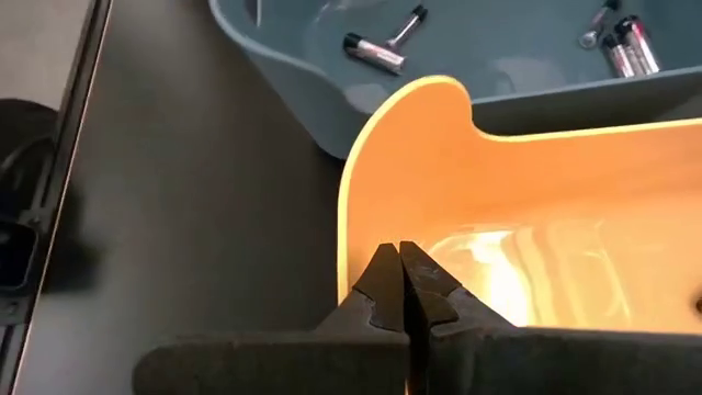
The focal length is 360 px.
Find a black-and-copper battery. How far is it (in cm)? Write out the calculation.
Position in the image: (359, 47)
Endpoints: (343, 40), (402, 68)
Apparent span = √((402 − 343)² + (68 − 40)²) = 65 px
True span ≈ 5.0 cm
Distance = focal length × true span ÷ apparent span = 360 × 5.0 ÷ 65 = 27.7 cm
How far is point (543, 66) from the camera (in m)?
0.248
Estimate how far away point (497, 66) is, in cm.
25.3
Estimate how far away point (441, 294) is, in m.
0.071
